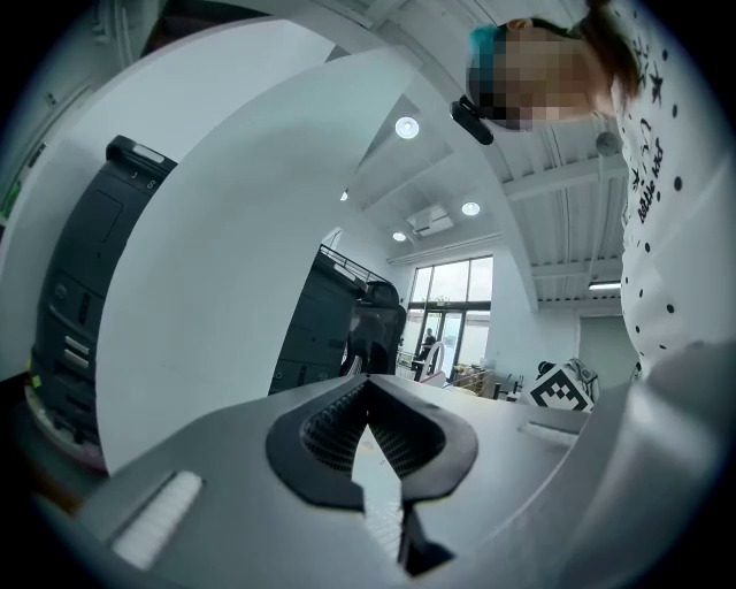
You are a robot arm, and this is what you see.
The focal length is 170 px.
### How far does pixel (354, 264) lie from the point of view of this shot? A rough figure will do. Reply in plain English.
Roughly 6.4 metres from the viewpoint.

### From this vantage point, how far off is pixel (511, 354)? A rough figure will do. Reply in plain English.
Depth: 3.4 metres.

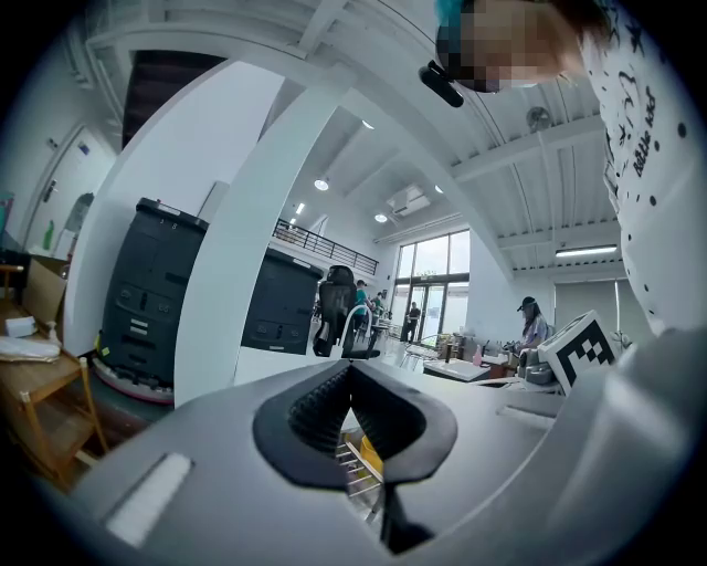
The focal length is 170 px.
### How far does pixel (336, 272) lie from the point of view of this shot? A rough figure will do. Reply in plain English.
Roughly 1.5 metres from the viewpoint.

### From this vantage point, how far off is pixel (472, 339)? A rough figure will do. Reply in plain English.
Depth: 3.7 metres.

